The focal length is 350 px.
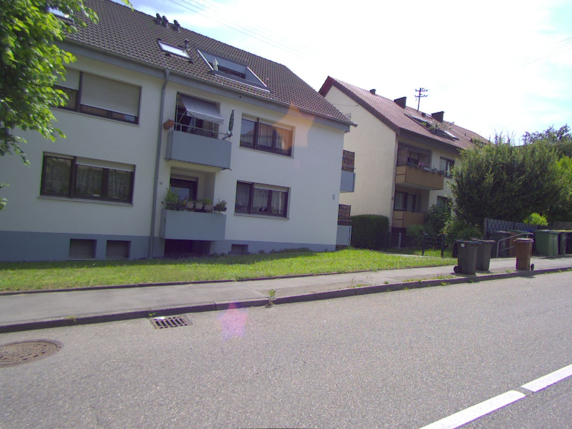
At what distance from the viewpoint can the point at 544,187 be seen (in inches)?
686

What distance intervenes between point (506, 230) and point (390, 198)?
729 cm

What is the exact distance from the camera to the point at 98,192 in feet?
38.2

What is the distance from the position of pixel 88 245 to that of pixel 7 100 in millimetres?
6683

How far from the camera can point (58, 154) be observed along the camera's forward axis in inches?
442

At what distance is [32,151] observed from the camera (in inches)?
409

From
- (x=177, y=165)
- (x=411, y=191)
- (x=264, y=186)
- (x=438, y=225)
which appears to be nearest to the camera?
(x=177, y=165)

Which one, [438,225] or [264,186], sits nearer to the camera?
[264,186]

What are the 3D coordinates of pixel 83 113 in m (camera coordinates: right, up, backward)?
(-6.48, 3.08, -11.10)

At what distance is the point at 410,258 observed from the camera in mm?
10756

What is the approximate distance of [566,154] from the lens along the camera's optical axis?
125 ft

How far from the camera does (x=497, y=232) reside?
15676 millimetres

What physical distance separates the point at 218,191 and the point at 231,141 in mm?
2010

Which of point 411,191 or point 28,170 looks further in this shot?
point 411,191

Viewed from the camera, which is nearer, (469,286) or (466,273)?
(469,286)

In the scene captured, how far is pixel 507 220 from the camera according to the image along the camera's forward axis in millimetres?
17282

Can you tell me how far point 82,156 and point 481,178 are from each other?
1805cm

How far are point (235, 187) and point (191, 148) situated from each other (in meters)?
2.85

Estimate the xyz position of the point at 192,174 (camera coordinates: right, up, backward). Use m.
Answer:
(-3.94, 1.59, -14.69)

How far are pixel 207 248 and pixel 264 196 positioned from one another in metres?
3.64

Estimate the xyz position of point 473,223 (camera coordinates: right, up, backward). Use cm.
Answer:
(1024, -47, -1949)

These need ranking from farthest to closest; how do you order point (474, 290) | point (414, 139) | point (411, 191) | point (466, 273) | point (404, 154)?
point (411, 191) → point (414, 139) → point (404, 154) → point (466, 273) → point (474, 290)

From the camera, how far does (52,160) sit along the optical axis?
11.1m
